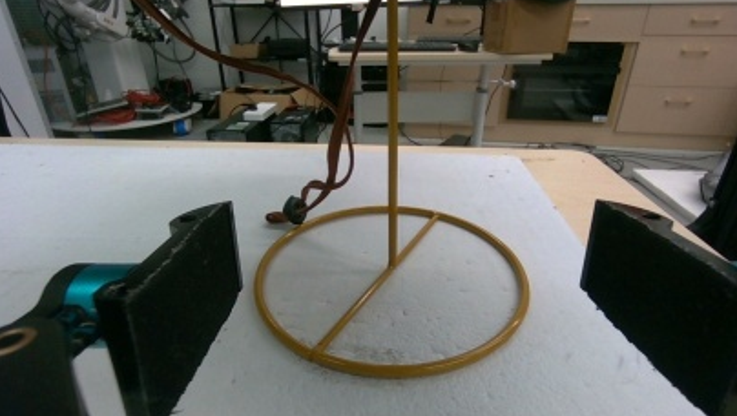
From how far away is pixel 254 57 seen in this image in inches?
116.61

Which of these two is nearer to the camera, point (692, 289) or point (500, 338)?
point (692, 289)

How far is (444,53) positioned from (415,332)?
137.9 cm

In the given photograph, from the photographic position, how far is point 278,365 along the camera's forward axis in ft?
0.591

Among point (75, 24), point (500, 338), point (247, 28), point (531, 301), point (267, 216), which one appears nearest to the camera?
point (500, 338)

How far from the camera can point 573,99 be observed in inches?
98.01

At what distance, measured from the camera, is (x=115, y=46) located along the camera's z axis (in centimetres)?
256.6

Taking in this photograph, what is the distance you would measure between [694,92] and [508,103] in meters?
1.043

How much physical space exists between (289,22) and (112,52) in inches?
50.12

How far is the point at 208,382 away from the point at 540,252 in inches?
8.22

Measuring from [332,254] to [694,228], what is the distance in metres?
1.145

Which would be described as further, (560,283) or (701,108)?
(701,108)

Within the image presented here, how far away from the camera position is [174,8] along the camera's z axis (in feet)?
9.213

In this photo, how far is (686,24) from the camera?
2.169m

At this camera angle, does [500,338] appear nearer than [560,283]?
Yes

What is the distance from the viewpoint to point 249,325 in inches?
8.00

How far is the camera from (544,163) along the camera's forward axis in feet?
1.532

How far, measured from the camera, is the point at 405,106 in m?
1.928

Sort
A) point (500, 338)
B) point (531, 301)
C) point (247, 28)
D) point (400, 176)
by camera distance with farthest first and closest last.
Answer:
point (247, 28)
point (400, 176)
point (531, 301)
point (500, 338)

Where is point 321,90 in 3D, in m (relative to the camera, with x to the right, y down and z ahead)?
(-0.339, -0.860, 2.887)

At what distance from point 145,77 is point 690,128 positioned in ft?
12.197

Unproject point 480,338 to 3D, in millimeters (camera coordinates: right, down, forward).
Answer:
(55, 64, 194)

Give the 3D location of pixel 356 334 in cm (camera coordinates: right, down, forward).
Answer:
(-0.6, 6.3, 19.7)
